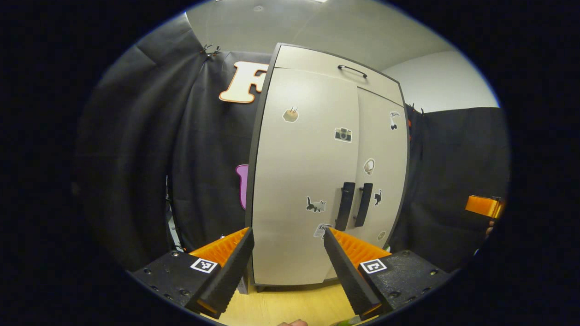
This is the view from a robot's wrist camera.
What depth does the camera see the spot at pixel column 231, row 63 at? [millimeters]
590 millimeters.
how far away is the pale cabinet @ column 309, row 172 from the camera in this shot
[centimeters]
33.7 centimeters.
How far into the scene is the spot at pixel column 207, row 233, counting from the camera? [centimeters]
63.7 centimeters.
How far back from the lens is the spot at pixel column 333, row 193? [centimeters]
34.8 centimeters.
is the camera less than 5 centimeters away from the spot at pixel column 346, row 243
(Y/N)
N.
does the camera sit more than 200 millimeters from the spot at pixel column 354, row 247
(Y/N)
N.
